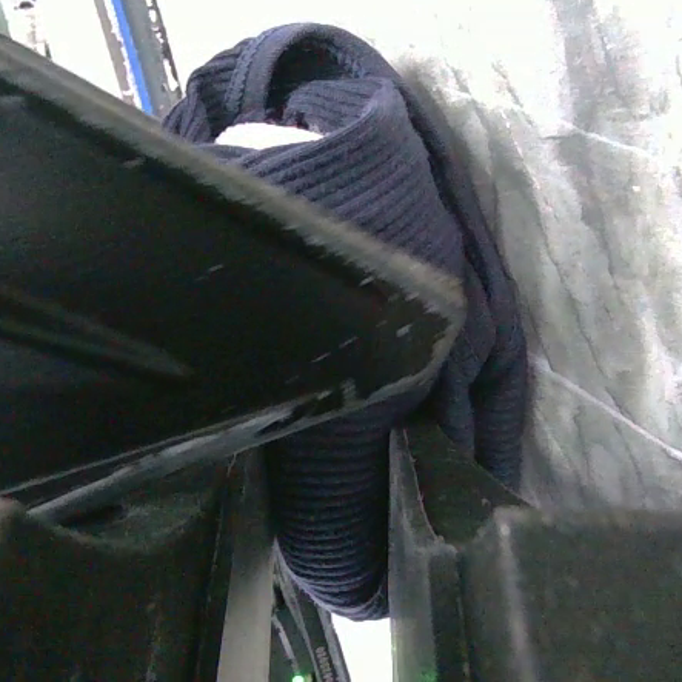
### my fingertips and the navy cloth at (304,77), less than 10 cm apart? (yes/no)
yes

